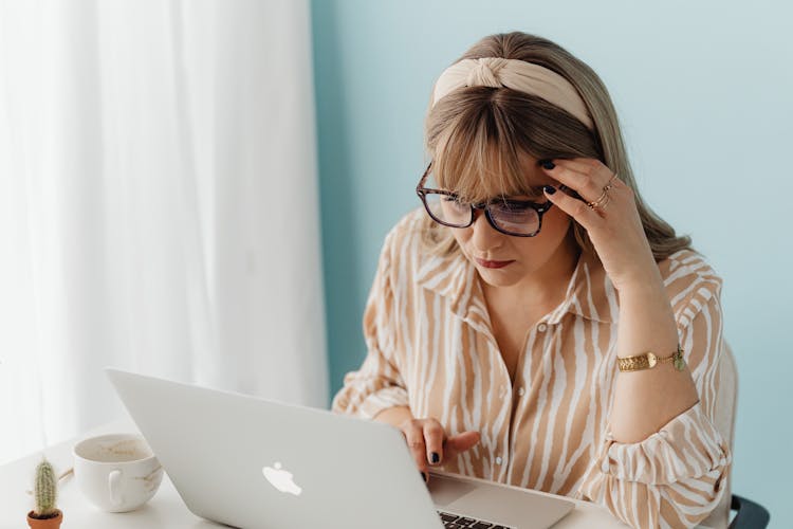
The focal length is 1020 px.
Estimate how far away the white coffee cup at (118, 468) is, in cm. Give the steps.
Opposite edges: (73, 471), (163, 471)
Actual span ≈ 11.0 cm
Apparent span = 163 - 73 = 90 px
Depth = focal length * actual span / apparent span = 1020 * 11.0 / 90 = 124.7 cm
